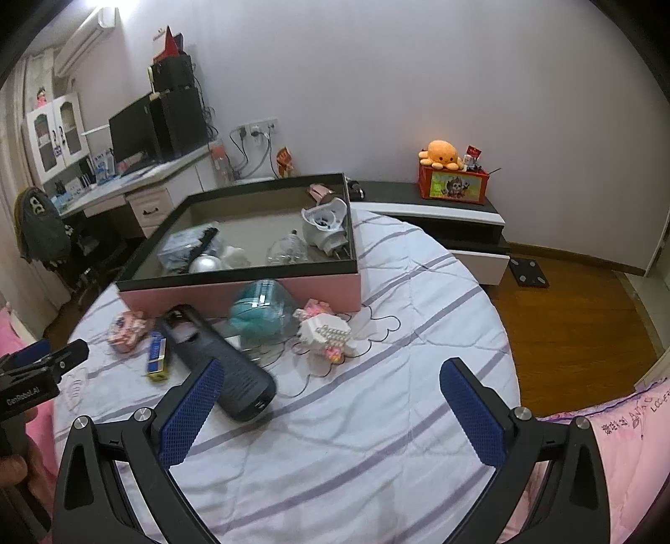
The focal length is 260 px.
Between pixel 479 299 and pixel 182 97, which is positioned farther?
pixel 182 97

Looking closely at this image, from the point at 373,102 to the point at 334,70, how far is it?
10.15 inches

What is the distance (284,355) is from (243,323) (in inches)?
1.77

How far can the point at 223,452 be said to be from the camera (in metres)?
0.15

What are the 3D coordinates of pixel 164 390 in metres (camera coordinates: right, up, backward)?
(-0.156, -0.097, -0.192)

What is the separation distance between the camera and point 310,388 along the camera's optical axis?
191 mm

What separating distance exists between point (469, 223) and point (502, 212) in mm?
526

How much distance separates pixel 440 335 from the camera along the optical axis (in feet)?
0.70

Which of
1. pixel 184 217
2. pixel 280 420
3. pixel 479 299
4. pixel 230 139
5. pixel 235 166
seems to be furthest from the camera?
pixel 235 166

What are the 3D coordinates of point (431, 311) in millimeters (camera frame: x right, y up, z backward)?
(97, -24, -235)

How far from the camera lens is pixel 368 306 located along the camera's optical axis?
0.25 metres

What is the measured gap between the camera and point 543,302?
1081 millimetres

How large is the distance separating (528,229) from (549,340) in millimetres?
763

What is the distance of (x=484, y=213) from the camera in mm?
1001

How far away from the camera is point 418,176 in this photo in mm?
1245

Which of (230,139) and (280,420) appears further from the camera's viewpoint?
(230,139)

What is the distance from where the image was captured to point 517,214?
4.068 feet

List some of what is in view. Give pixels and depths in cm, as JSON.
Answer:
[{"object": "black handset", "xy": [240, 379], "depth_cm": 16.7}, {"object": "pink box", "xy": [202, 298], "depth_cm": 23.5}, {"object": "teal ball", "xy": [261, 314], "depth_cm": 20.5}]
